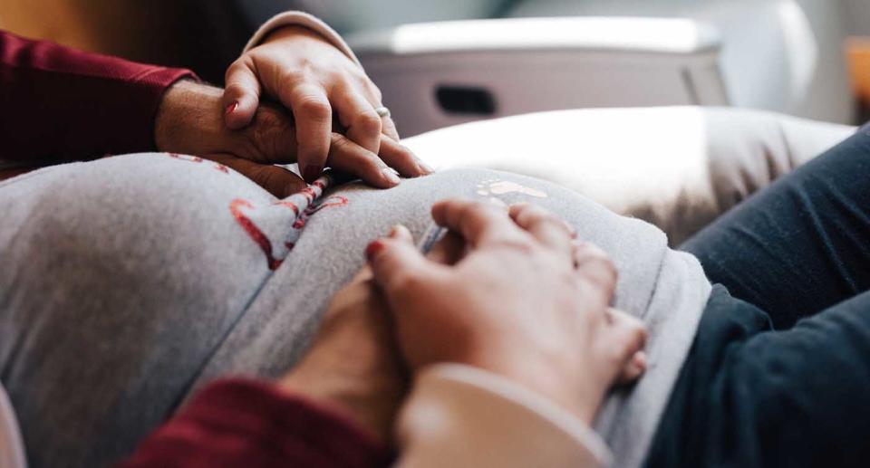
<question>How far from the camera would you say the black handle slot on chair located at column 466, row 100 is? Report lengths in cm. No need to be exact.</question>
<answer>143</answer>
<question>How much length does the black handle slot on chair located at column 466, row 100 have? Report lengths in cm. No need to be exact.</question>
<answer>8</answer>
